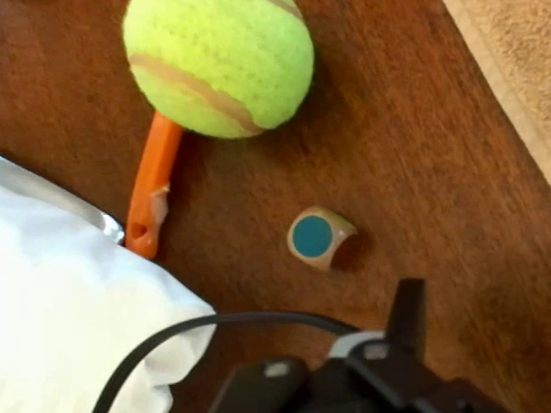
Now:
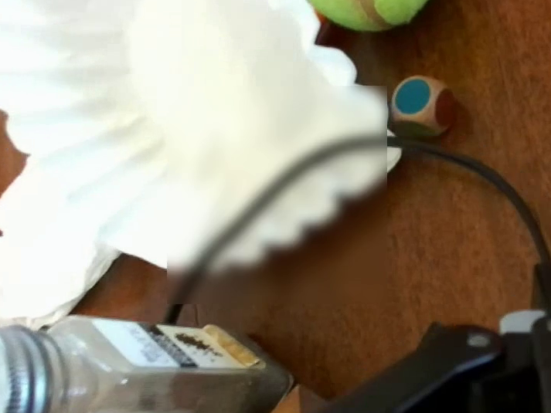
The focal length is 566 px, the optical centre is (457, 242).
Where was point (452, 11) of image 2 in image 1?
[333, 99]
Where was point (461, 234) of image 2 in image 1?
hidden
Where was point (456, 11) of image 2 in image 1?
[337, 99]
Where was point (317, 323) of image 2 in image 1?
out of view
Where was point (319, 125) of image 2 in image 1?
moved
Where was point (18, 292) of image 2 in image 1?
out of view
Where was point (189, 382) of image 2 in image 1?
out of view
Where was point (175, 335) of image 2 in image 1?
out of view
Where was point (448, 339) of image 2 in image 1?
on the gripper
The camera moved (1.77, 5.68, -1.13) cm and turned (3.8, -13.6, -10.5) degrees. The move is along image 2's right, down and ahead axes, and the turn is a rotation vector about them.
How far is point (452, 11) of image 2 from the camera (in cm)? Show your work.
Match in image 1: (333, 99)
Lens distortion: small
Corrected for the turn = (333, 99) rotated by (-3.8, 13.6, 10.5) degrees = (493, 133)
Parallax in y = 133 − 11 = 122 px
Pixels from centre = 133 − 242 = -109 px
Depth = (focal length × move down − pixels from centre × move ahead) / parallax = (566 × 5.68 − (-109) × (-1.13)) / 122 = (3214.88 − 123.17) / 122 = 3091.71 / 122 = 25.3 cm
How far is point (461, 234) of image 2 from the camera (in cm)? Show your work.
Match in image 1: hidden, so can't triangulate
Depth by eye ≈ 22.7 cm
